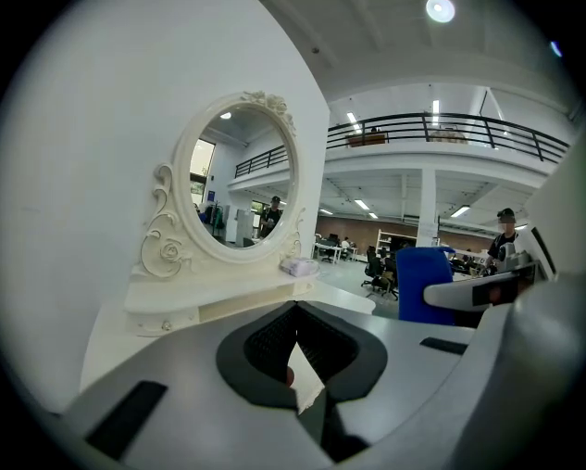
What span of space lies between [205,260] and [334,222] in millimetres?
5077

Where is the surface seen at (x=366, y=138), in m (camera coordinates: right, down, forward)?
(1.511, -1.995, 2.336)

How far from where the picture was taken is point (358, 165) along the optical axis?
89.84 inches

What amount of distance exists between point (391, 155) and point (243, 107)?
2533mm

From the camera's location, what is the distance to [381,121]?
84.95 inches

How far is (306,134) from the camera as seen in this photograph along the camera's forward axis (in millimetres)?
660

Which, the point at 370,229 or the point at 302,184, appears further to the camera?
the point at 370,229

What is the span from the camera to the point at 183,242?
334mm

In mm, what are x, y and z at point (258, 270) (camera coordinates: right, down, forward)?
(-140, 144, 554)

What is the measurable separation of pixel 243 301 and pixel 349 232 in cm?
510.4

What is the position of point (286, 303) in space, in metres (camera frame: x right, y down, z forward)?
(-0.005, 0.053, 0.102)

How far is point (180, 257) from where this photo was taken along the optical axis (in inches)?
12.93

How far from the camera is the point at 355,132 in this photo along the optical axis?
8.172 feet

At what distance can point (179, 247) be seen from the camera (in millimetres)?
324

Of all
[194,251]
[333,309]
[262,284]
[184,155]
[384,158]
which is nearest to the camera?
[333,309]

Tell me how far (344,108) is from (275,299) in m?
5.03

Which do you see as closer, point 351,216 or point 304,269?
point 304,269

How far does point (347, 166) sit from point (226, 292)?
9.326ft

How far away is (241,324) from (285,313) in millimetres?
32

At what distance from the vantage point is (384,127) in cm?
214.7

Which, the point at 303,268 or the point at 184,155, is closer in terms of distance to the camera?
the point at 184,155

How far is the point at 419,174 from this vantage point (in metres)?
1.75

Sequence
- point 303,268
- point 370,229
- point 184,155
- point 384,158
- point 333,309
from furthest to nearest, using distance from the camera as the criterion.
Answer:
1. point 370,229
2. point 384,158
3. point 303,268
4. point 184,155
5. point 333,309
